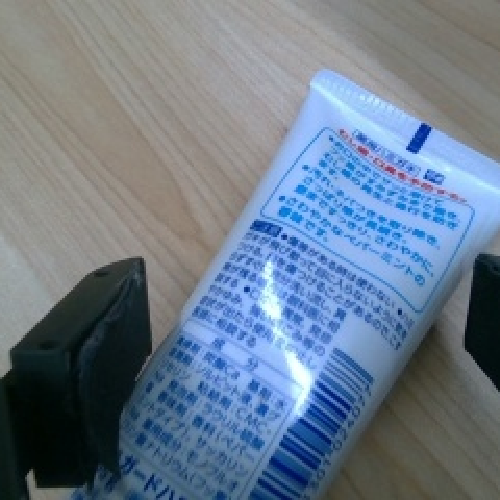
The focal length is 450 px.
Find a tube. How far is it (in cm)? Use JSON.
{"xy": [353, 251], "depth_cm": 9.5}
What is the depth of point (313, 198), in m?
0.10
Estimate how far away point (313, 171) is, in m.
0.10
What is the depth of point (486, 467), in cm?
10.3
